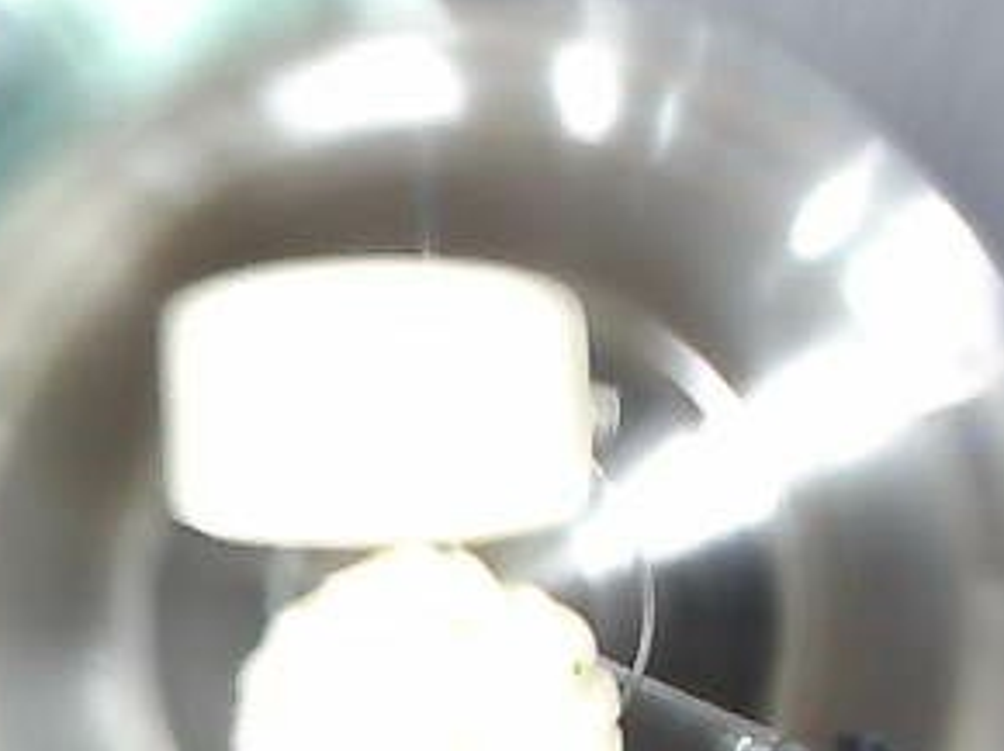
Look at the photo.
**What's the overall length of the smooth block @ (375, 399)?
A. 374 millimetres
B. 63 millimetres
C. 207 millimetres
D. 114 millimetres**
B. 63 millimetres

**How wide must the gripper open to fit around the smooth block @ (375, 399)?
A. 88 millimetres
B. 188 millimetres
C. 41 millimetres**
C. 41 millimetres

